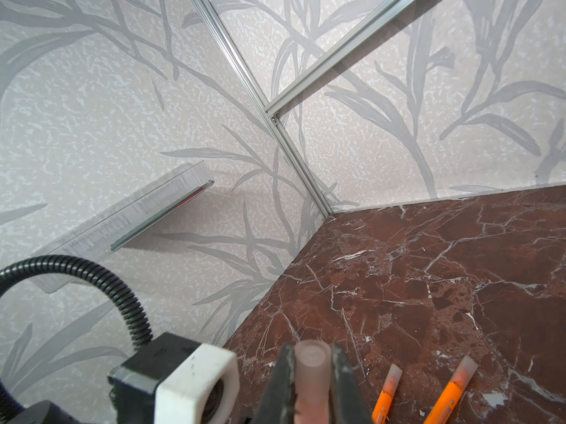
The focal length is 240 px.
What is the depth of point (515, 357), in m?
0.275
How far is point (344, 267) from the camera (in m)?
0.587
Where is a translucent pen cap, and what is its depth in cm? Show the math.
Location: (466, 369)
Edges: (456, 385), (472, 359)
Apparent span = sqrt((472 - 456)^2 + (385 - 359)^2) = 31 px
Physical span: about 3.4 cm
Distance from the camera = focal length * physical span / apparent span = 240 * 3.4 / 31 = 26.3 cm
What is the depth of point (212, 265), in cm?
67.8
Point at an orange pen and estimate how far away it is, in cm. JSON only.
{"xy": [449, 398], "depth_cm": 26.9}
